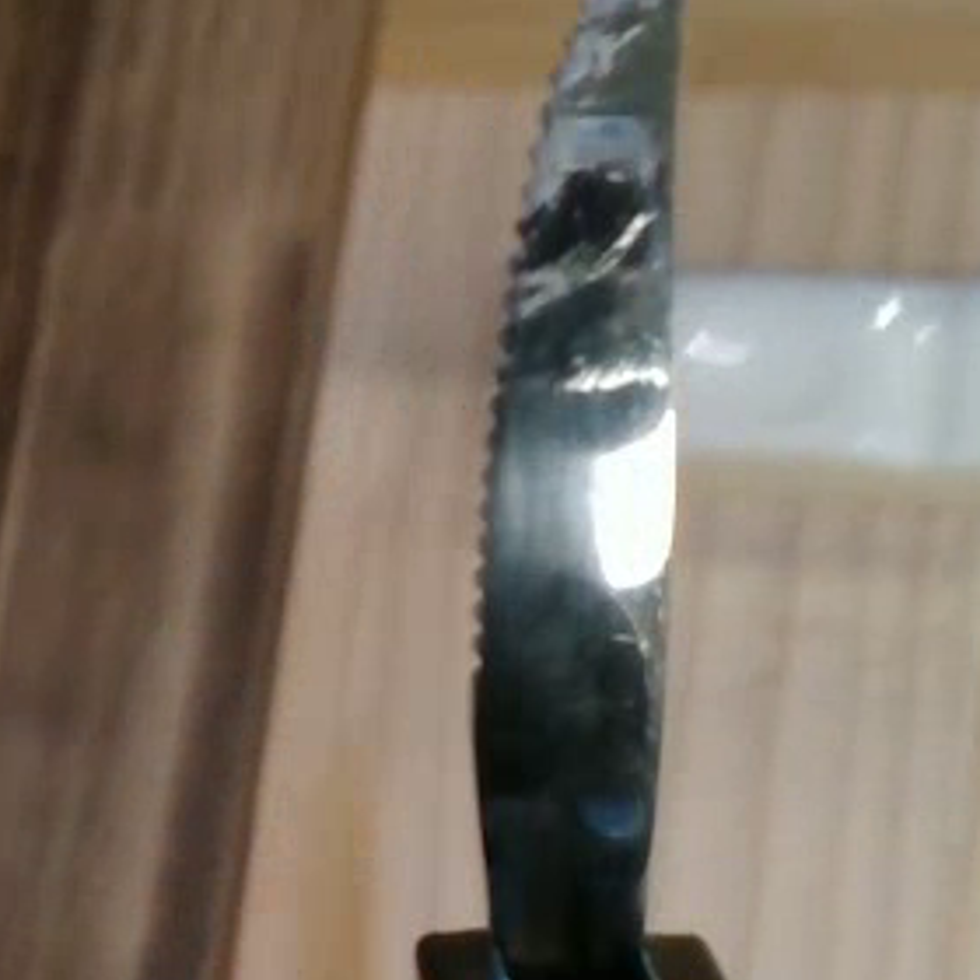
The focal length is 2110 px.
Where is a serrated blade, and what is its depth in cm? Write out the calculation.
Pixel: (579, 505)
Edge pixels: (493, 458), (675, 466)
Size in the image = √((675 - 493)² + (466 - 458)²) = 182 px
Physical size ≈ 1.3 cm
Distance from the camera = focal length · physical size / size in the image = 2110 · 1.3 / 182 = 15.1 cm
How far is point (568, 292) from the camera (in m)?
0.155
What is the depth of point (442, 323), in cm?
47.3
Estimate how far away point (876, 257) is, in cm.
45.3
